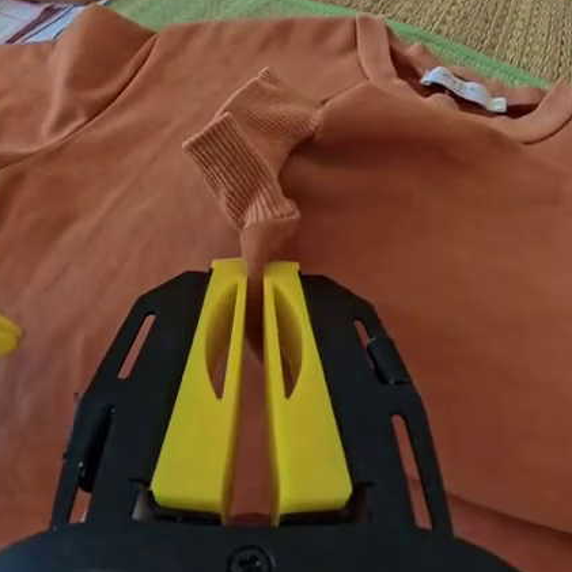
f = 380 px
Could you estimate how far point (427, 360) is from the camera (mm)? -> 203 millimetres
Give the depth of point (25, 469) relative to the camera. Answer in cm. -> 19.8 centimetres
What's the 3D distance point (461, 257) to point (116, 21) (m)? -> 0.387 metres
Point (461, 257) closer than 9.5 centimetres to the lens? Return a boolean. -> false
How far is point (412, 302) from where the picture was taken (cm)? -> 21.4 centimetres
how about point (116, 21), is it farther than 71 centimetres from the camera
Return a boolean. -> false
